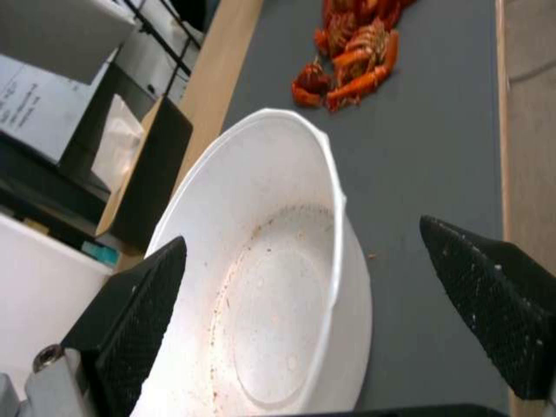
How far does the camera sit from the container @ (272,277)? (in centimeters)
27.9 cm
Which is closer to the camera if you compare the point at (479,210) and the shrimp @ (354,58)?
The point at (479,210)
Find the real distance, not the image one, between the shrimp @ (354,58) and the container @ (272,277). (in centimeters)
19.3 cm
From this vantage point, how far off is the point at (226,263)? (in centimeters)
31.8 cm
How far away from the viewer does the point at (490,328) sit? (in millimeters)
79 mm
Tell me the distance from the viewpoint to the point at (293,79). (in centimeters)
39.3 cm
